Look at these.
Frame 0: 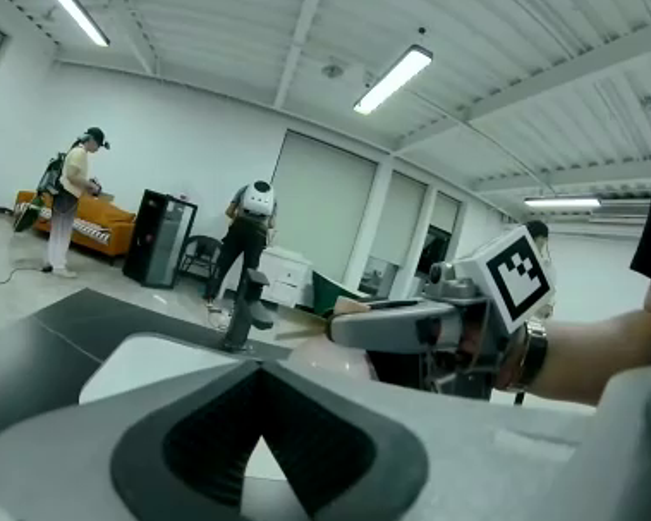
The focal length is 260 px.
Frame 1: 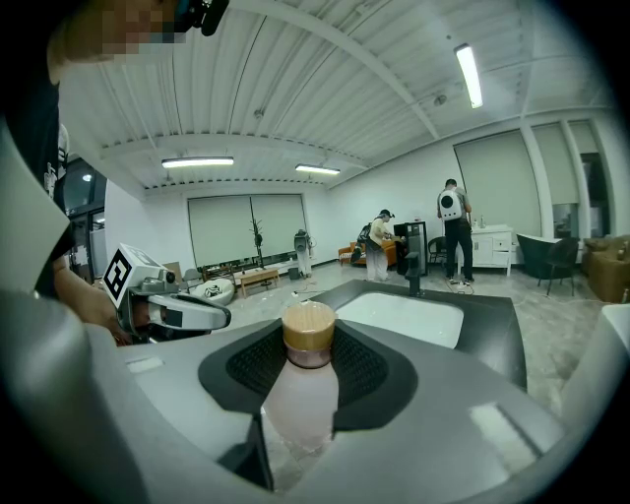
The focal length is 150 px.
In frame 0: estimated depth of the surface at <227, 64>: 2.45 metres
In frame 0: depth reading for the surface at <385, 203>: 4.10 metres
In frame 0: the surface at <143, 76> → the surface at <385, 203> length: 4.17 metres
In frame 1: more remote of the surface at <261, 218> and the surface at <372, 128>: the surface at <261, 218>
